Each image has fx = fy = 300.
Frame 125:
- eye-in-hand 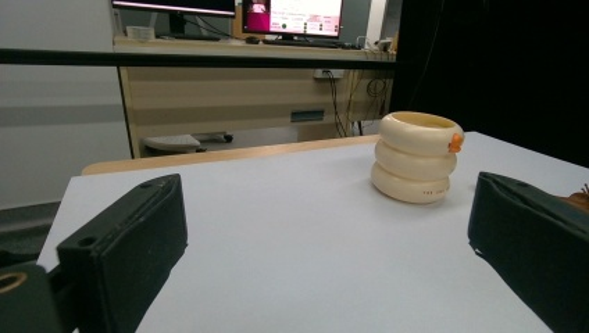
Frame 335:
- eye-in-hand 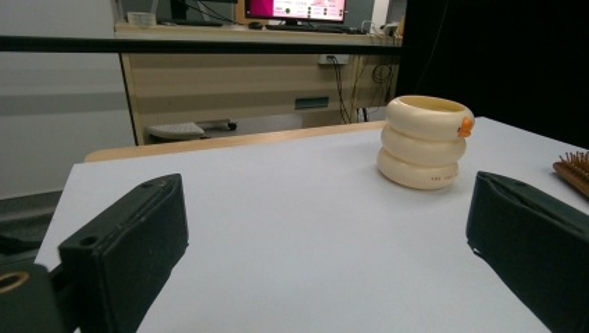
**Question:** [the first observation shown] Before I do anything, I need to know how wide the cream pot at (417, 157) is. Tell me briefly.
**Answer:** Just about 98 millimetres.

